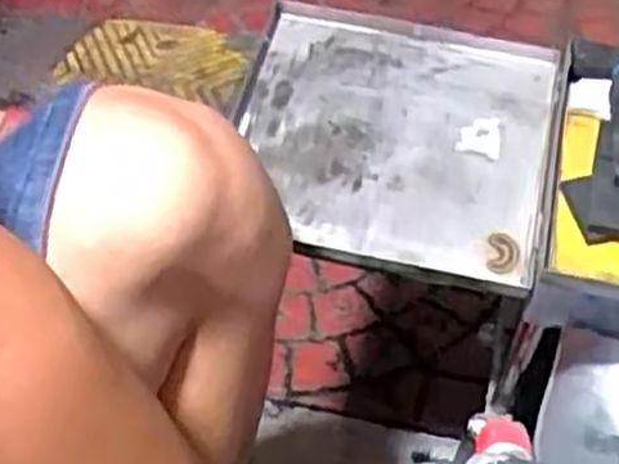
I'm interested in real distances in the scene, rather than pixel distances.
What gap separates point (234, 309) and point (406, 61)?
258 millimetres

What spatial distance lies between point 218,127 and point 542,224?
0.207 m

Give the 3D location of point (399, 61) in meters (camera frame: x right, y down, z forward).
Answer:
(0.060, -0.114, 0.625)

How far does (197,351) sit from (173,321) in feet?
0.091

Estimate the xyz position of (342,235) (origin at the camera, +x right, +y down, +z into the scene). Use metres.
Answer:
(0.019, 0.002, 0.541)

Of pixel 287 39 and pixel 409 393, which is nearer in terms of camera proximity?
pixel 287 39

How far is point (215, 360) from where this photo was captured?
0.448 meters

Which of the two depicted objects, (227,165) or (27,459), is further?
(227,165)

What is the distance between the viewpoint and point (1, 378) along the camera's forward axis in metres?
0.310

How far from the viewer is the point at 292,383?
0.879 m

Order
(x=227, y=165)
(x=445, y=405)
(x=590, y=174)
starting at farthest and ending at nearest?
(x=445, y=405) → (x=590, y=174) → (x=227, y=165)

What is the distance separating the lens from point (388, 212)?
0.553m

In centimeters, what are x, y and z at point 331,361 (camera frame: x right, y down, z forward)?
(2.1, 12.5, 89.3)

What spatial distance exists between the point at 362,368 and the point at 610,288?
1.356 feet

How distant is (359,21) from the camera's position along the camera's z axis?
0.651 m

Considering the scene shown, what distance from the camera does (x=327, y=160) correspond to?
577 mm

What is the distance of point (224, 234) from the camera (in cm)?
41.1

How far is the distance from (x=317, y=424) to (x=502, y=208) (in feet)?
1.211

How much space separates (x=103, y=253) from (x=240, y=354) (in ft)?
0.367

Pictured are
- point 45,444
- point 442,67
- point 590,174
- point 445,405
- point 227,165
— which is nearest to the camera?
point 45,444

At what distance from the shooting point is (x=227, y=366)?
460 millimetres

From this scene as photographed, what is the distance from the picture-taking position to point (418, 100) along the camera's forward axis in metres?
0.608

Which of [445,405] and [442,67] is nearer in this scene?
[442,67]
